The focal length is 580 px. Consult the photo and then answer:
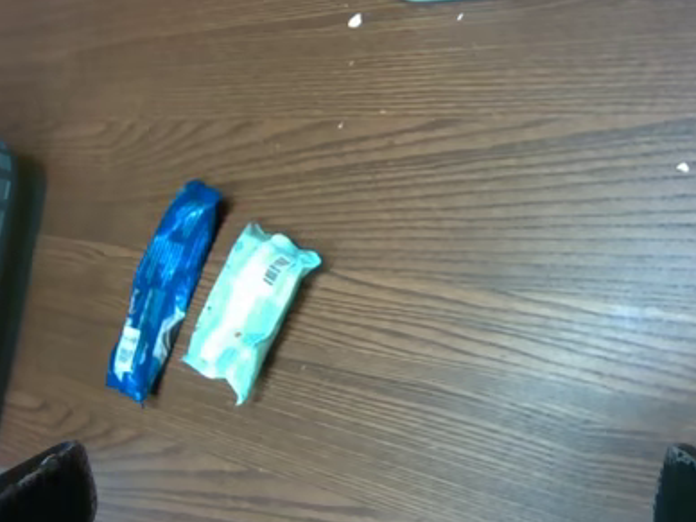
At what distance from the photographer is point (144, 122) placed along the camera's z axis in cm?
57.9

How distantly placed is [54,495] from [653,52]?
0.404 meters

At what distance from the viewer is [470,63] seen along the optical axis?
1.390 ft

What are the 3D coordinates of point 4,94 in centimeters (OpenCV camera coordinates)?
(-40.7, -19.8, 70.1)

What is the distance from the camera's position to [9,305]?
2.008 feet

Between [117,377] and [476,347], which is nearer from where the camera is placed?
[476,347]

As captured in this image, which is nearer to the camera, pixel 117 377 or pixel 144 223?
pixel 117 377

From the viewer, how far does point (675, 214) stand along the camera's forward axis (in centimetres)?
34.5

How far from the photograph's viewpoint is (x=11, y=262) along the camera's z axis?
60.6 cm

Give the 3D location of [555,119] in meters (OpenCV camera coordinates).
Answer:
(0.141, -0.096, 0.388)

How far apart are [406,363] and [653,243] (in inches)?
7.10

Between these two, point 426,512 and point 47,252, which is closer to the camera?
point 426,512

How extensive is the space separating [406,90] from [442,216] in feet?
0.347

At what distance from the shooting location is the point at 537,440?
1.195ft

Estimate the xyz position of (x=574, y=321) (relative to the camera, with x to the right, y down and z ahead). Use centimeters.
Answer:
(14.4, 3.9, 36.3)

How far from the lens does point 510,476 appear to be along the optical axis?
36.8 cm

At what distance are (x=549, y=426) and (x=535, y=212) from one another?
0.139 meters

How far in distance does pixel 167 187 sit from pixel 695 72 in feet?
1.427

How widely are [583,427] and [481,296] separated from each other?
0.104 metres

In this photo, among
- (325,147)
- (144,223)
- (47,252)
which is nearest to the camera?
(325,147)

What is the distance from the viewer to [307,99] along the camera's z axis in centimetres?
48.9

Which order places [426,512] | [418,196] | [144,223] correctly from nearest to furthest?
[426,512] → [418,196] → [144,223]

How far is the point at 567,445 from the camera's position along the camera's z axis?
0.355m
